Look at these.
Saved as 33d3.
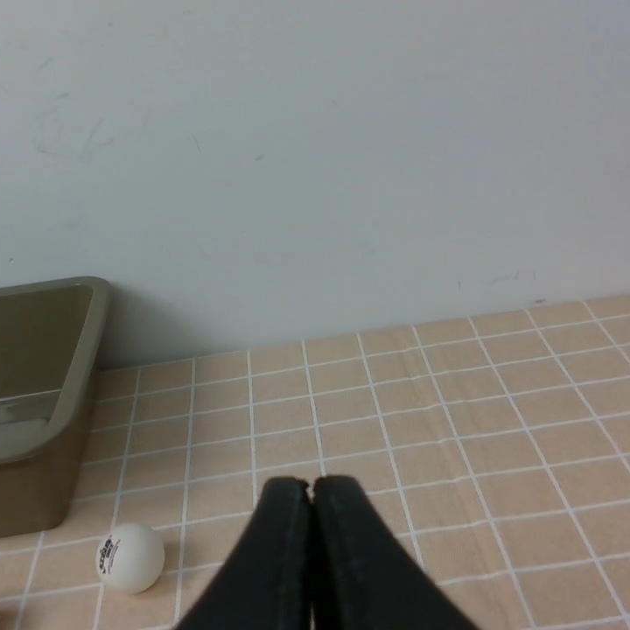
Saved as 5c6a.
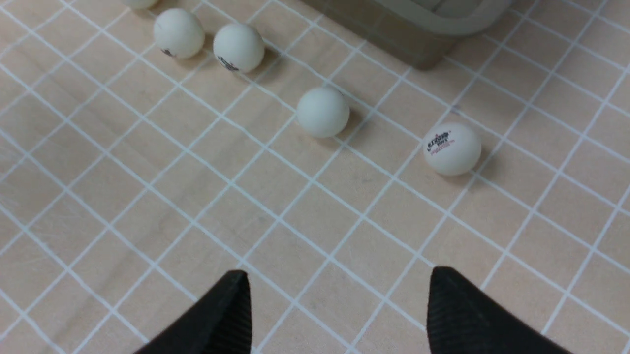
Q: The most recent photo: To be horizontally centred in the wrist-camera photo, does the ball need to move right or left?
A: left
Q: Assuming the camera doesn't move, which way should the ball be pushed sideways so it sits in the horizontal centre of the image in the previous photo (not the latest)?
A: right
